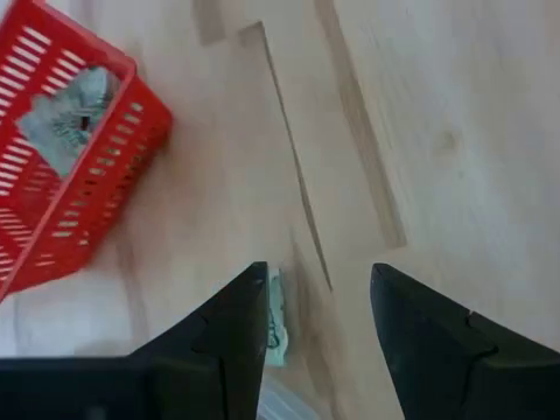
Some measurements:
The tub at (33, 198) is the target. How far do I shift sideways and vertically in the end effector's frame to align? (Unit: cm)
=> It's 20cm to the left and 3cm down in the gripper's frame.
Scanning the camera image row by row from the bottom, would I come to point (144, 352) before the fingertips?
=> Yes.
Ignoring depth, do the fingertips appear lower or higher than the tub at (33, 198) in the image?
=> The fingertips are lower in the image.
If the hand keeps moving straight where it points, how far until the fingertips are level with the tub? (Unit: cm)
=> The tub: 16cm.
